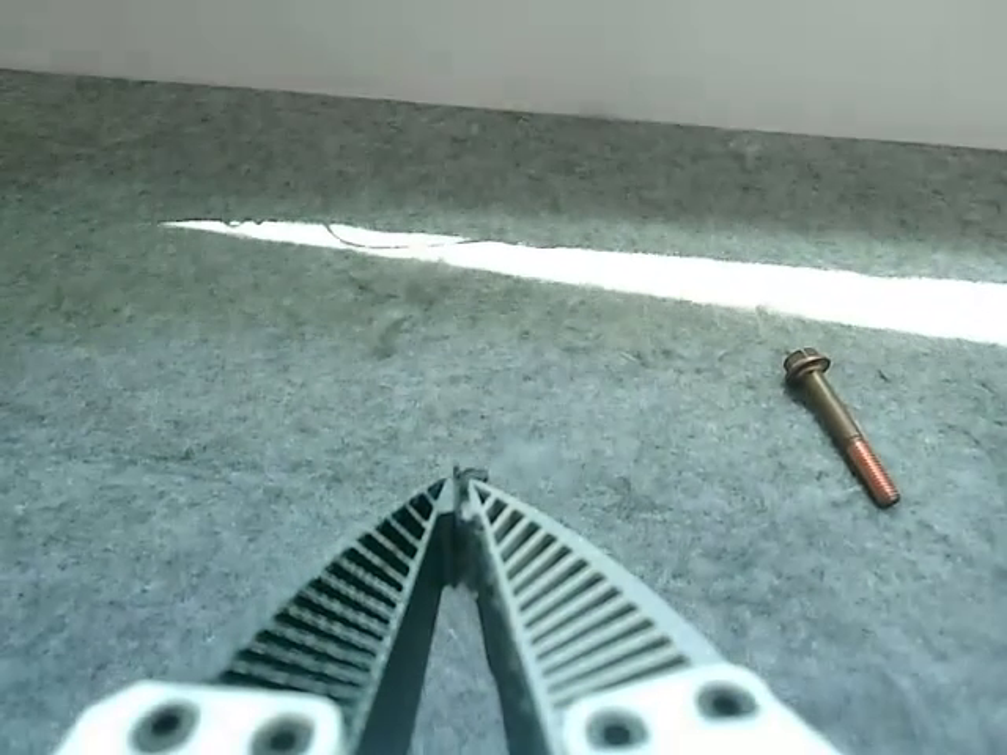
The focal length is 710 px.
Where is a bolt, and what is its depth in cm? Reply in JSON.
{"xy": [844, 427], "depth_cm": 29.7}
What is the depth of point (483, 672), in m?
0.234
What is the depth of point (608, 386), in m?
0.317
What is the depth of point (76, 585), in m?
0.248
